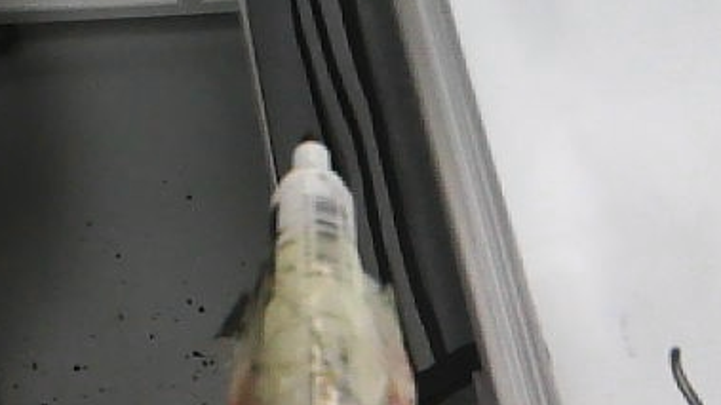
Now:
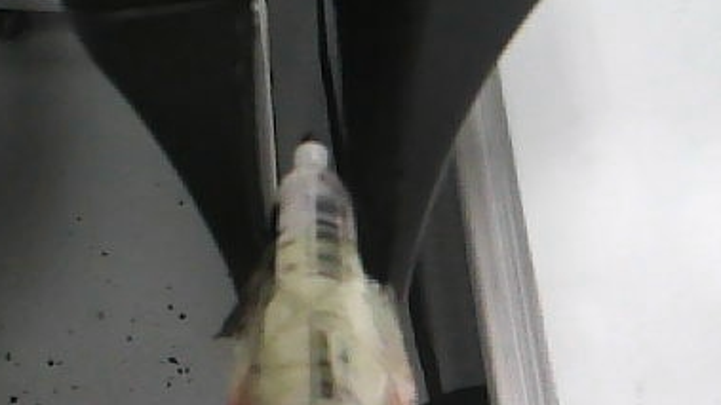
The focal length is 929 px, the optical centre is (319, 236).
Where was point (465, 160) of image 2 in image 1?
[433, 119]
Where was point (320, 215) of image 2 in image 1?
moved
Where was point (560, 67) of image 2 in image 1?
[517, 8]
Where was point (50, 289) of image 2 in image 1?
[68, 296]
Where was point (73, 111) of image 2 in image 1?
[72, 117]
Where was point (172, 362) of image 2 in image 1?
[196, 356]
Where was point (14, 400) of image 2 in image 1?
out of view
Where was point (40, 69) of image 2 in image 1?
[36, 79]
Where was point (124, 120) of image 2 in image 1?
[124, 121]
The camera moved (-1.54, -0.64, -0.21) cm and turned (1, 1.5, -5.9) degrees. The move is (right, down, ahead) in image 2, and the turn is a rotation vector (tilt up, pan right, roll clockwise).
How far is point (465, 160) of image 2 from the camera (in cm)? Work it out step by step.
In image 1: (433, 119)
Lens distortion: small
With the camera's turn undone = (433, 119) rotated by (-1, -1.5, 5.9) degrees = (419, 147)
Shift in x = 419 − 465 = -46 px
Pixels from centre = 419 − 319 = 100 px
Depth = (focal length × move right − pixels from centre × move ahead) / shift = (929 × (-1.54) − 100 × (-0.21)) / (-46) = (-1430.66 − (-21)) / (-46) = -1409.66 / (-46) = 30.6 cm
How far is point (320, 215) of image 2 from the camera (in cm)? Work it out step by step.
In image 1: it moved, so can't triangulate
Estimated depth ≈ 14.7 cm
